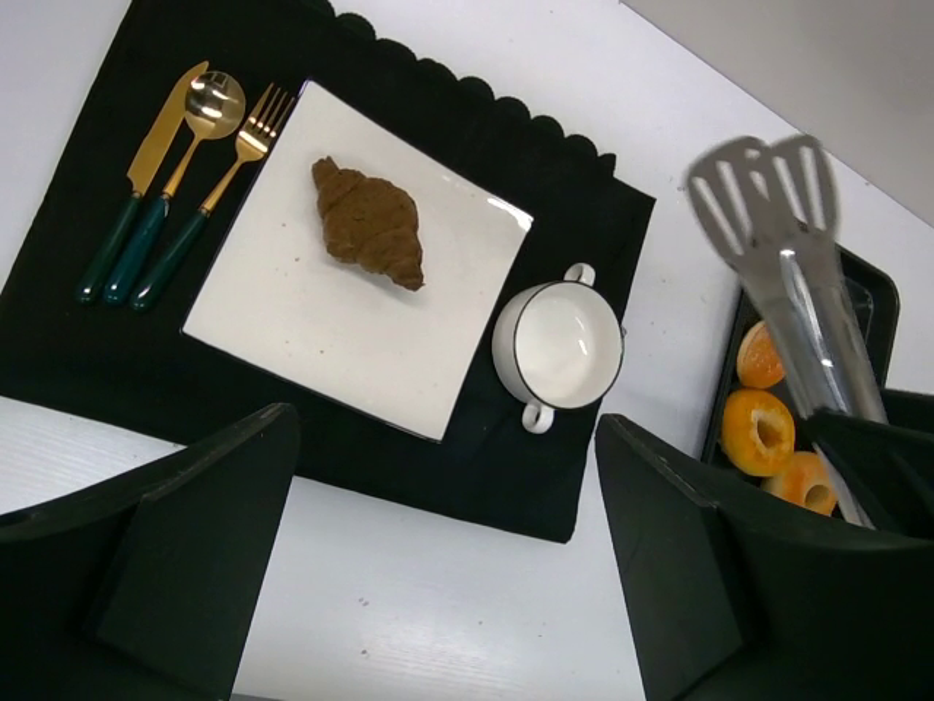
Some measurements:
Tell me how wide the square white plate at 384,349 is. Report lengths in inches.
8.2 in
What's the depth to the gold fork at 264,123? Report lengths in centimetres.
42.7 cm
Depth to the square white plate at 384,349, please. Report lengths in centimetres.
45.6 cm
